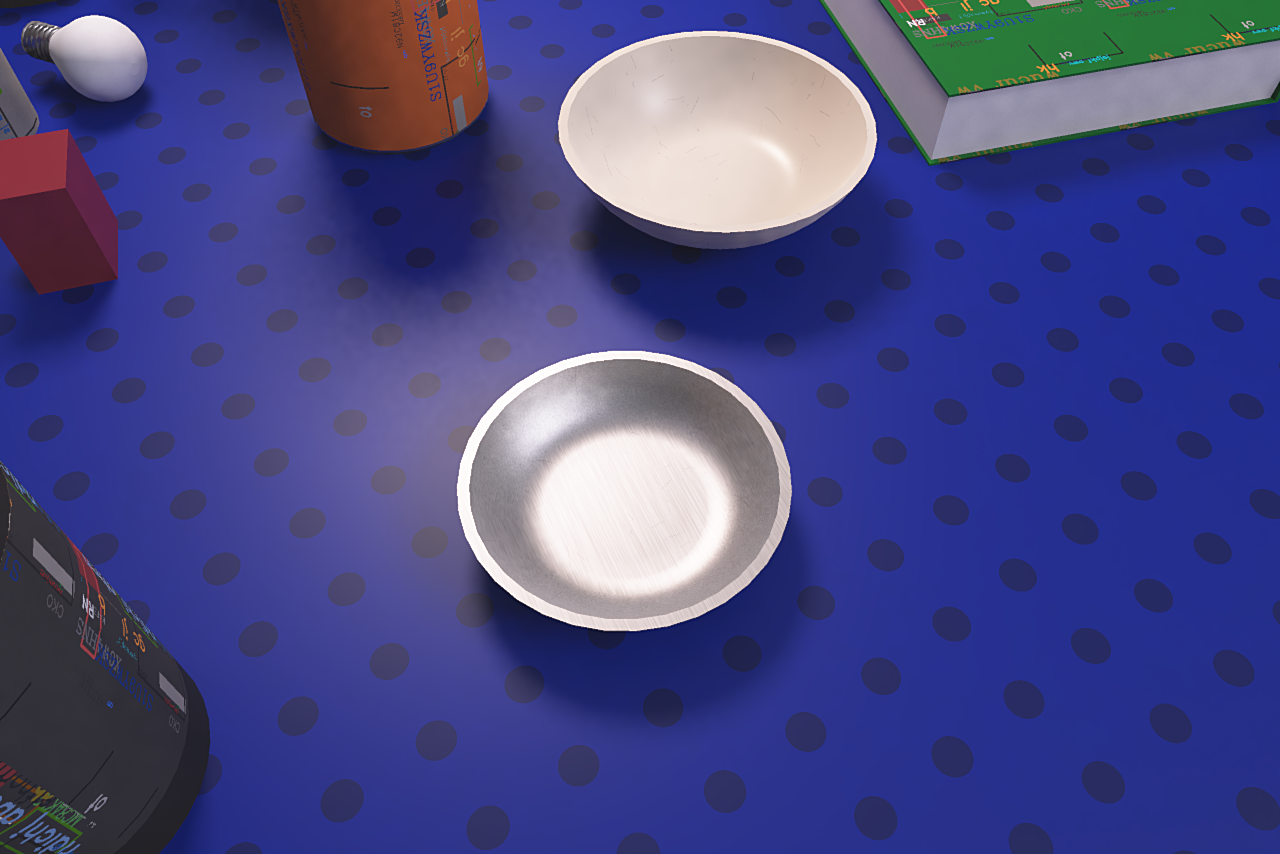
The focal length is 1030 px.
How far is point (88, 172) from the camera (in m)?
0.33
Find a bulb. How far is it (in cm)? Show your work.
Position in the image: (91, 55)
Edge pixels: (65, 79), (110, 18)
Size in pixels = √((110 - 65)² + (79 - 18)²) = 76 px
True size ≈ 2.7 cm
Depth = focal length · true size / size in pixels = 1030 · 2.7 / 76 = 36.6 cm
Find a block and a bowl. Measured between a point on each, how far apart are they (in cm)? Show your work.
Block: pixel (55, 213), depth ≈ 31.0 cm
Bowl: pixel (624, 490), depth ≈ 28.2 cm
Gap across the image ≈ 19.0 cm
Depth gap = 31.0 - 28.2 = 2.8 cm
Distance = √(gap across the image² + depth gap²) = √(19.0² + 2.8²) = 19.2 cm
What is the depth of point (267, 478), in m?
0.29
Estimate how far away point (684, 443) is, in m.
0.29
